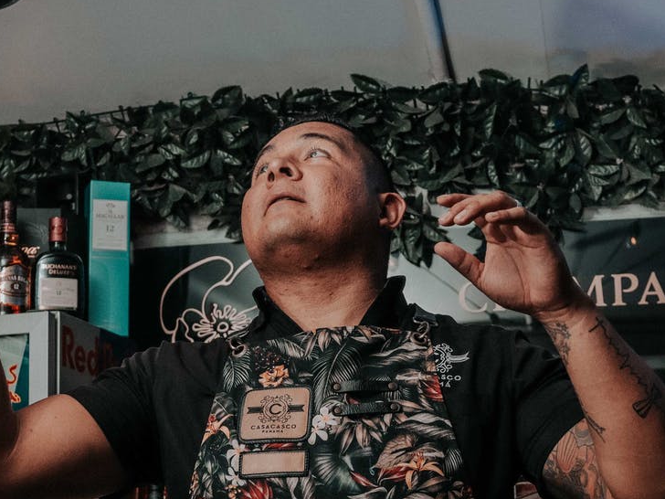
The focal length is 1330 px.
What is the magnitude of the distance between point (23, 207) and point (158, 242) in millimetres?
432

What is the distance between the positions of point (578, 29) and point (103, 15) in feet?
4.35

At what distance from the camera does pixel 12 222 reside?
368 centimetres

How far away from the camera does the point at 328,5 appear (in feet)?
12.2

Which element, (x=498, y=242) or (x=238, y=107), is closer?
(x=498, y=242)

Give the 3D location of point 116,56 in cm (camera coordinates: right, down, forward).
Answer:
(-63, -56, 391)

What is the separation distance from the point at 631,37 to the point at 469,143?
1.69 feet

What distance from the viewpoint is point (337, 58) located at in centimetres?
387

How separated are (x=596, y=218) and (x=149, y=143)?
132 cm

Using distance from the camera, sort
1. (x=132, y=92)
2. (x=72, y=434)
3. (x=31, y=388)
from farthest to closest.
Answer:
(x=132, y=92) > (x=31, y=388) > (x=72, y=434)

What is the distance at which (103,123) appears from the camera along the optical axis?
4.04m

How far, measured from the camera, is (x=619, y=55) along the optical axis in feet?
12.2

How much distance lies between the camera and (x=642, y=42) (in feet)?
12.1

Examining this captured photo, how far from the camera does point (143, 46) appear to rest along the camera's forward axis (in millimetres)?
3877

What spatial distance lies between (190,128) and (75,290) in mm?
627

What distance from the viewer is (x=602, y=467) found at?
1660 millimetres

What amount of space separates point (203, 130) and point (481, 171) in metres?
0.82

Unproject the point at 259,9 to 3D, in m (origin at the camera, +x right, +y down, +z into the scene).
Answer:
(-0.21, -0.67, 3.76)

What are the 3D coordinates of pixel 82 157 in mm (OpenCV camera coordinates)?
(-753, -276, 4000)

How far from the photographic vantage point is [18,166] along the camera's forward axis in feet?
13.2

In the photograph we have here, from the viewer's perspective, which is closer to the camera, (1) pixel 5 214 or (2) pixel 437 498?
(2) pixel 437 498

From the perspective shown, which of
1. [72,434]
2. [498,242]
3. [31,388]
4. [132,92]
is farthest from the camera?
[132,92]

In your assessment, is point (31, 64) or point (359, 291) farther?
point (31, 64)
